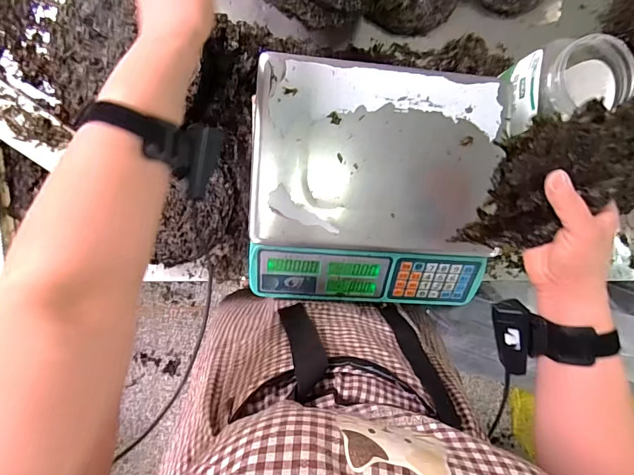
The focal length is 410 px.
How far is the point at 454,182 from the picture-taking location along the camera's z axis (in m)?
0.52

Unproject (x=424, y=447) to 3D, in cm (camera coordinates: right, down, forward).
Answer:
(6.4, 12.4, 23.8)

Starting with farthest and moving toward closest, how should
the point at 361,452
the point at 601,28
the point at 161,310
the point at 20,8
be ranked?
1. the point at 161,310
2. the point at 601,28
3. the point at 20,8
4. the point at 361,452

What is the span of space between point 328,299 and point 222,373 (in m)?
0.19

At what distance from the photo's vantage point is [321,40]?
677mm

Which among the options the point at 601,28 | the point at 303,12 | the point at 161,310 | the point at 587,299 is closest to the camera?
the point at 587,299

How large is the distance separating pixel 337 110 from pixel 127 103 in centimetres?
24.9

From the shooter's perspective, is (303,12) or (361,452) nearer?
(361,452)

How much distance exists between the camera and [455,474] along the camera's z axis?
0.22 meters

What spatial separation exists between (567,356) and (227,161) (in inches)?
20.43

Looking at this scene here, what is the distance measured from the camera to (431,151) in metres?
0.51

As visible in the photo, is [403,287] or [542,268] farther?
[403,287]

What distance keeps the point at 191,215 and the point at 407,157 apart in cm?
34.6

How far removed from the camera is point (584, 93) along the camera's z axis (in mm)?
572

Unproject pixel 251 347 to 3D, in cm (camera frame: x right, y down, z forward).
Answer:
(-7.7, 13.0, 48.3)

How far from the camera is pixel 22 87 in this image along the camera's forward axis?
2.117 ft

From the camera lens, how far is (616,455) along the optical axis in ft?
1.11

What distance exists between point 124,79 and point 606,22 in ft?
2.65

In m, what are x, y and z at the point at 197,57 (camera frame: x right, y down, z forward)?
(-0.106, -0.160, 0.367)

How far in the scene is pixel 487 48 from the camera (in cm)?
69.4

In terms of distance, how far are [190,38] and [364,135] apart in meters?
0.23

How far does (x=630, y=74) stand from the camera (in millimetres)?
504

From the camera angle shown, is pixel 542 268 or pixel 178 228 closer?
pixel 542 268
